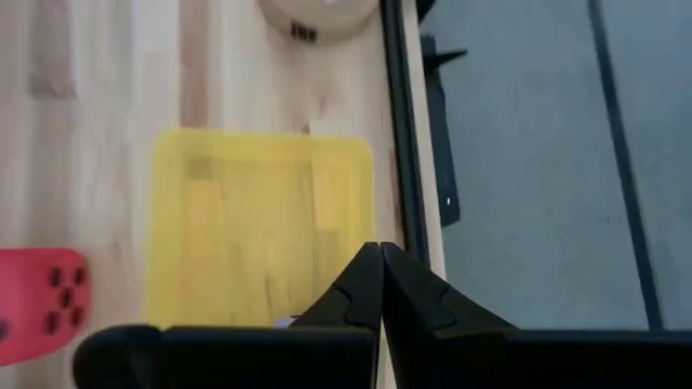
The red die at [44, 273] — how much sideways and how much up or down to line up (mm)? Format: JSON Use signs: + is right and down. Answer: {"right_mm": -229, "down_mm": 86}
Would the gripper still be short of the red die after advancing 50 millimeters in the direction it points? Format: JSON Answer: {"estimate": true}
